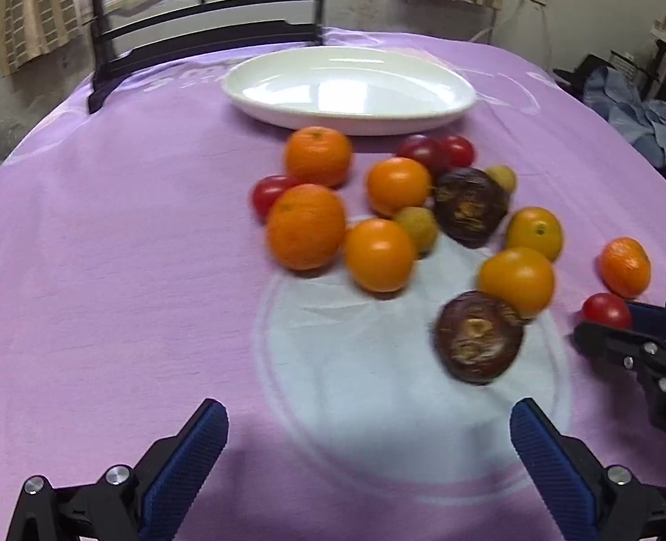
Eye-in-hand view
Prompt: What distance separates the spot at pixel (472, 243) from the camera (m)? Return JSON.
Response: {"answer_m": 0.196}

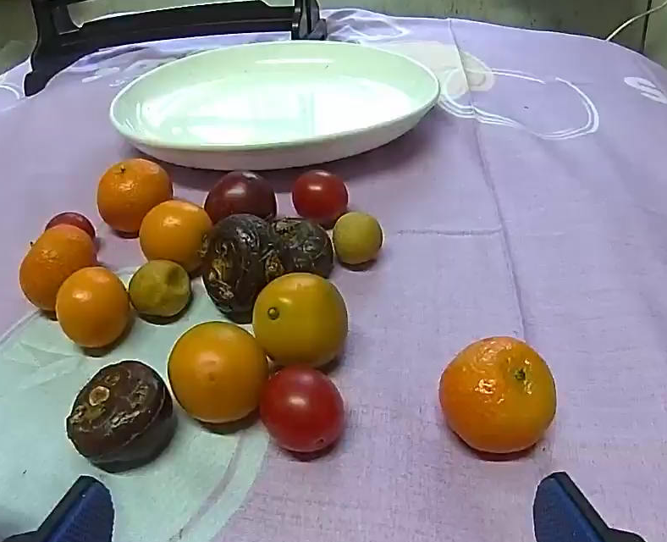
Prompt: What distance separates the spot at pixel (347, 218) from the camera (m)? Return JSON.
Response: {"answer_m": 0.261}

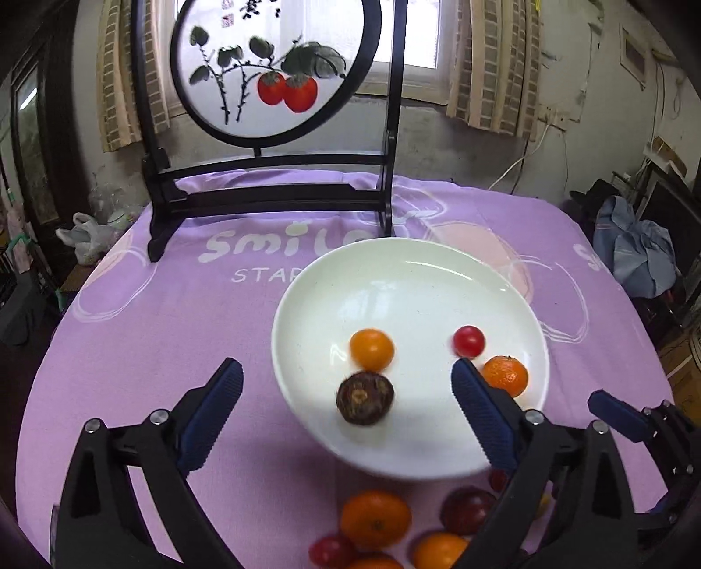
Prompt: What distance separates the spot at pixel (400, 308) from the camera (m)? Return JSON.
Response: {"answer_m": 0.271}

